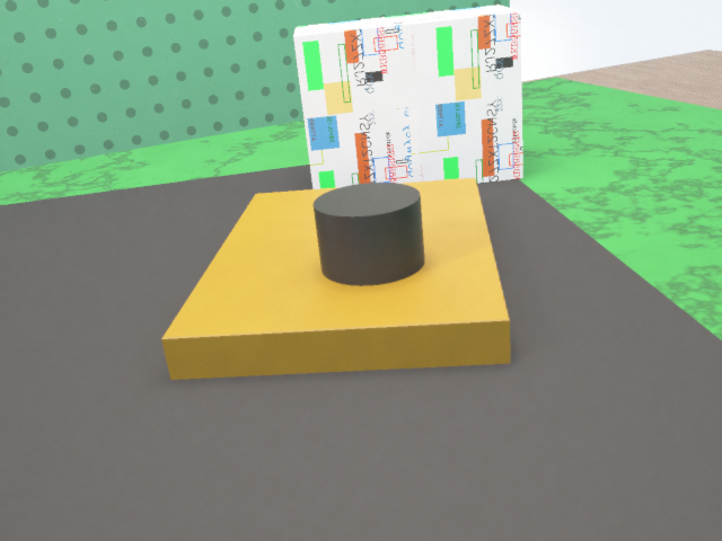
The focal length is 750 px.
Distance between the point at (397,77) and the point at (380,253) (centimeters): 19.2 cm
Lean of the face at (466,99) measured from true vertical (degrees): 0°
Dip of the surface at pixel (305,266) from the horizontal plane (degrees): 0°
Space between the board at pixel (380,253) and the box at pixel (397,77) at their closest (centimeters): 3.3 cm
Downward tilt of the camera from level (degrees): 23°
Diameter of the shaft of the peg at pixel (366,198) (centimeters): 4.7 cm
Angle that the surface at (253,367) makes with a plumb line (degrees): 0°
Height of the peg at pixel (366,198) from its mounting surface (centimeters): 3.1 cm
